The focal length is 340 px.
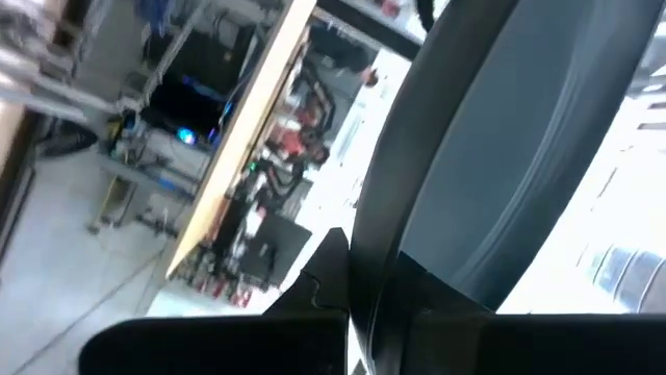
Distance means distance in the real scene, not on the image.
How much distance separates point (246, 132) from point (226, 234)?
107.2 cm

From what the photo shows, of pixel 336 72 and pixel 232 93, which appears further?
pixel 336 72

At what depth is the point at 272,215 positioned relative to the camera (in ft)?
9.11

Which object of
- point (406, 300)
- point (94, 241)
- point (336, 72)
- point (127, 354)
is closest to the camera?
point (127, 354)

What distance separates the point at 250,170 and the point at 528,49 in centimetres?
277.8

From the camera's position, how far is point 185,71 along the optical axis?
207.8 cm

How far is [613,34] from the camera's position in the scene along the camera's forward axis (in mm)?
173

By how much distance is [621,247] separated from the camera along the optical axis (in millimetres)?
1735

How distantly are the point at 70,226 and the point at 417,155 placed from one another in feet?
8.56

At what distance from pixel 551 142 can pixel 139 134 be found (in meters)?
2.60

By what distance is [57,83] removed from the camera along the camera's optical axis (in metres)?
0.30

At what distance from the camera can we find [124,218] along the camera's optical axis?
8.423 ft

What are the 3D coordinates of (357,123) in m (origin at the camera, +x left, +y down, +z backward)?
(-0.234, -0.552, -3.082)

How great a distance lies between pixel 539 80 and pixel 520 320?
0.16 meters

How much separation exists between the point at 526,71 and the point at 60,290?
9.956 ft

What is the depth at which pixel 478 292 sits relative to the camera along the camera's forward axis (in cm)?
20.9

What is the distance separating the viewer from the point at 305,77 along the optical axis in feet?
9.26

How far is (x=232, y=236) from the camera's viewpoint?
104.93 inches

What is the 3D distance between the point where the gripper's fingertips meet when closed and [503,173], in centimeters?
11.6

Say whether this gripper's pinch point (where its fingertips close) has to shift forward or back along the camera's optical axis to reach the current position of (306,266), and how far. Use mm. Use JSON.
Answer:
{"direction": "back", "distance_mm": 32}

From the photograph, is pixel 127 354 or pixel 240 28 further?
pixel 240 28

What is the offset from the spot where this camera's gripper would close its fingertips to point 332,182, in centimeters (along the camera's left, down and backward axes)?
(0.2, -3.4, -300.3)

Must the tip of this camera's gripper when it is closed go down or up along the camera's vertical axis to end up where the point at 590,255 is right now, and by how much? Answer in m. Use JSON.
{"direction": "down", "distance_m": 0.377}

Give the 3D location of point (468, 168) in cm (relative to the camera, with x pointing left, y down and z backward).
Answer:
(-6.6, -0.8, -16.4)

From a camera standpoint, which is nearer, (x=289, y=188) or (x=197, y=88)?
(x=197, y=88)

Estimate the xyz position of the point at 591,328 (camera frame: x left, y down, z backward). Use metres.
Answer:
(-0.028, 0.015, -0.036)

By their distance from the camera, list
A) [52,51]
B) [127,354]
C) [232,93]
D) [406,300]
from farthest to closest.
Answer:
[232,93], [52,51], [406,300], [127,354]
